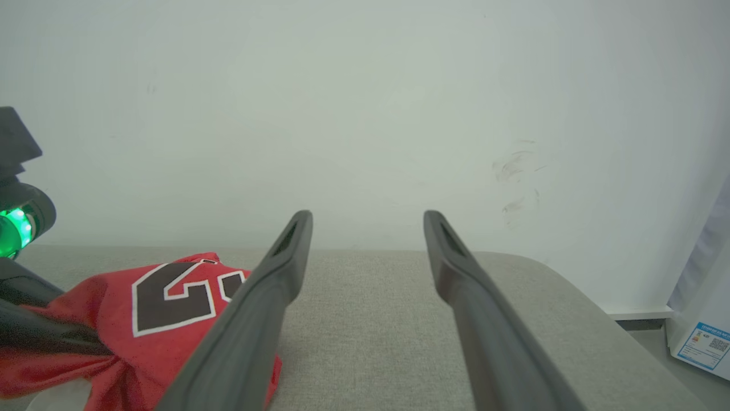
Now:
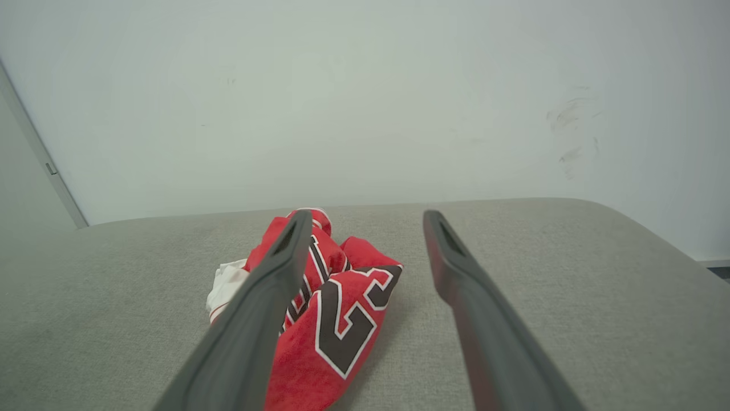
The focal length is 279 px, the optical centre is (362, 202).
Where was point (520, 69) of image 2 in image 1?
[469, 117]
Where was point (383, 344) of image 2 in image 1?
out of view
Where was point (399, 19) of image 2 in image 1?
[349, 47]
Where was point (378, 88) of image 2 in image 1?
[322, 117]
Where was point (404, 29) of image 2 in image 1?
[354, 59]
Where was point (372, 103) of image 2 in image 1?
[315, 132]
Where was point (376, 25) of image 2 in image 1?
[324, 51]
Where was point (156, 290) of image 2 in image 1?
out of view
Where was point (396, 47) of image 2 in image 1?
[344, 77]
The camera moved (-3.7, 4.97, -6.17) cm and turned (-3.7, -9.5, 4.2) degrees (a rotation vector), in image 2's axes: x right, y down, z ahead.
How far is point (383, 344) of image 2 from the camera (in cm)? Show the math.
Same point in image 1: out of view, so can't triangulate
Depth by eye ≈ 24.8 cm
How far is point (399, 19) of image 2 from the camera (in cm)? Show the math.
Same point in image 1: (349, 47)
Lens distortion: small
Without the rotation = (349, 47) rotated by (3.7, 9.5, -4.2) degrees = (383, 22)
Shift in x = 383 - 399 = -16 px
Pixels from centre = 383 - 362 = 21 px
Depth = (focal length · move right - pixels from centre · move ahead) / shift = (279 · (-3.7) - 21 · (-6.17)) / (-16) = (-1032.3 - (-129.57)) / (-16) = -902.73 / (-16) = 56.4 cm
